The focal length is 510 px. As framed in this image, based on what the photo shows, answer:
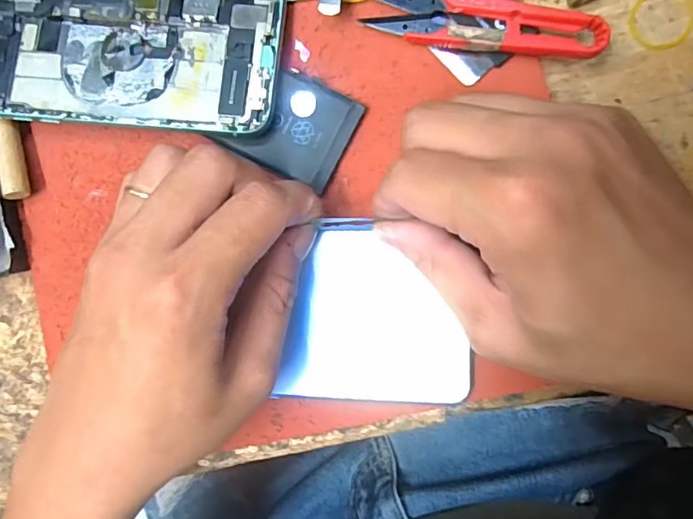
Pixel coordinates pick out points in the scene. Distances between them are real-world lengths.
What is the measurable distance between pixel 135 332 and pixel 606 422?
14.03 inches

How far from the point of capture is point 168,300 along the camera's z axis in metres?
0.163

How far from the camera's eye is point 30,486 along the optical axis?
0.630ft

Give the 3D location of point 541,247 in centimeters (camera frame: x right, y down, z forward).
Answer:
(5.4, -0.4, 14.5)

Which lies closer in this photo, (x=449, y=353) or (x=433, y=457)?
(x=449, y=353)

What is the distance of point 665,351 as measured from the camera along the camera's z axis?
0.152 metres

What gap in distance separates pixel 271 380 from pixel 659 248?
13.9 centimetres

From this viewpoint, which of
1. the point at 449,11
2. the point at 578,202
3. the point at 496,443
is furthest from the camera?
the point at 496,443

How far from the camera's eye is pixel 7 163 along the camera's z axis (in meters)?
0.226

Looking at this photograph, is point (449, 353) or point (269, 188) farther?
point (449, 353)

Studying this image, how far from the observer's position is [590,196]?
0.477 feet

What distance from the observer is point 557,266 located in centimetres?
14.6

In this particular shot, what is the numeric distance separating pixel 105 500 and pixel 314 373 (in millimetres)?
92

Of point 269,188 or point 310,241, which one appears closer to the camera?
point 269,188

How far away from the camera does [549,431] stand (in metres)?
0.392

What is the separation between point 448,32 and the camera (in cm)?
21.5

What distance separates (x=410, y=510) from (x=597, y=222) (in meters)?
0.289

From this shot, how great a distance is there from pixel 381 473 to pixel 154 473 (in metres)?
0.245

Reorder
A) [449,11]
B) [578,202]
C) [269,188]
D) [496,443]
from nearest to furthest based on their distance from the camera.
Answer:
[578,202] → [269,188] → [449,11] → [496,443]

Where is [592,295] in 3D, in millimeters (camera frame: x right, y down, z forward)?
(69, 10, 148)

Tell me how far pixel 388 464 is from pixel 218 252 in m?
0.288

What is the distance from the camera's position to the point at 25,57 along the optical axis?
225 mm

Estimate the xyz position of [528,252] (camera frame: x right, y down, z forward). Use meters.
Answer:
(0.051, -0.002, 0.147)
